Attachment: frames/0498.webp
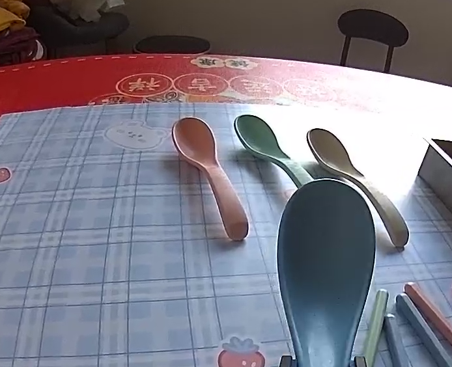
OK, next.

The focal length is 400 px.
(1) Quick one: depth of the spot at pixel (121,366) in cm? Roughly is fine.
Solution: 18 cm
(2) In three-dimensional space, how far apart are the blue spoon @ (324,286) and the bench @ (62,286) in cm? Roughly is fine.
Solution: 17 cm
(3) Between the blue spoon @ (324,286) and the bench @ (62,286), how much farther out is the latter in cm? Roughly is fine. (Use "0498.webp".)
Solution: 9 cm
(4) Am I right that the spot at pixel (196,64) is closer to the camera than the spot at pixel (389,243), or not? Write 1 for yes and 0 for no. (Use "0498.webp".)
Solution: 0
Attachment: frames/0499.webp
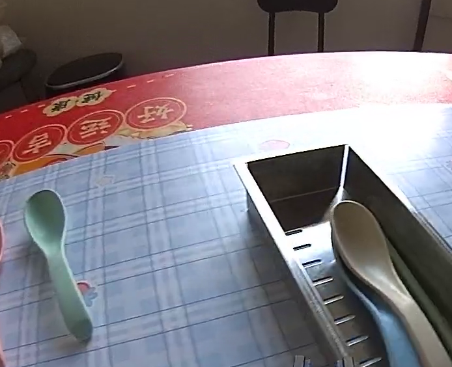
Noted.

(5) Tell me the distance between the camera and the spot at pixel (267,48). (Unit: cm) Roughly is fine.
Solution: 129 cm
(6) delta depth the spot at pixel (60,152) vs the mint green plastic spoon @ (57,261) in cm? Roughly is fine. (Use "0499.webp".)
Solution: 16 cm
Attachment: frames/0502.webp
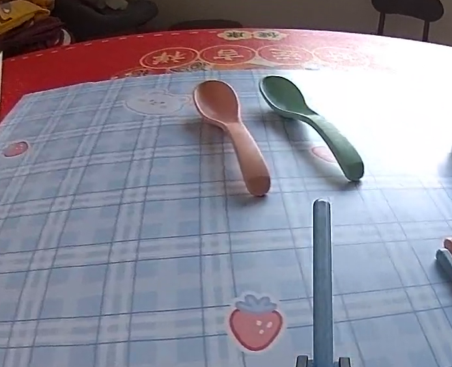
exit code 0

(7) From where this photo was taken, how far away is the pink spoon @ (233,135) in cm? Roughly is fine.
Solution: 28 cm
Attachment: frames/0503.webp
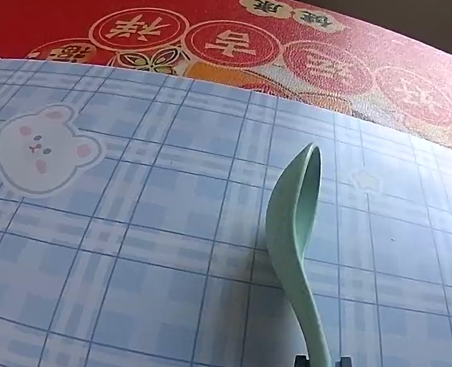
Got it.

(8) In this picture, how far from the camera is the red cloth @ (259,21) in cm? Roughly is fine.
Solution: 32 cm
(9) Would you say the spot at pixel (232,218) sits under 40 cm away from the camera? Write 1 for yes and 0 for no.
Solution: 1
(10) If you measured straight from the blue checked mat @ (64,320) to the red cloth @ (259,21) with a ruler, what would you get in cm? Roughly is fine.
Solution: 28 cm
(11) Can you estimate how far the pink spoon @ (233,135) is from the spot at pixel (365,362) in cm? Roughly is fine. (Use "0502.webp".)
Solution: 17 cm
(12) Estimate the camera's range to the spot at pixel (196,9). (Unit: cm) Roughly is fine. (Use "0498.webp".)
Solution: 123 cm
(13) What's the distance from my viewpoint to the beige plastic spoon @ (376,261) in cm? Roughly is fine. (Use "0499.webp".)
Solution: 23 cm
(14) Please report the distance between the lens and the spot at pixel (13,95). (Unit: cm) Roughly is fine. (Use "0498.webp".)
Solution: 47 cm
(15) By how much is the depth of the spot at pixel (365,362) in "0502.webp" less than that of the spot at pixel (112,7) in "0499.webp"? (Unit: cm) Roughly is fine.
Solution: 97 cm
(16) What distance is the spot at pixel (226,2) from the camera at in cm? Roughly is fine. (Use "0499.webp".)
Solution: 119 cm
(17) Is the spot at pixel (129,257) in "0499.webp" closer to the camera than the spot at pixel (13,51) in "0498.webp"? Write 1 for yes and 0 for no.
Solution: 1
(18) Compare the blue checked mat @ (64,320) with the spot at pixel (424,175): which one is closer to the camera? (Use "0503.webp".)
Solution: The blue checked mat @ (64,320)
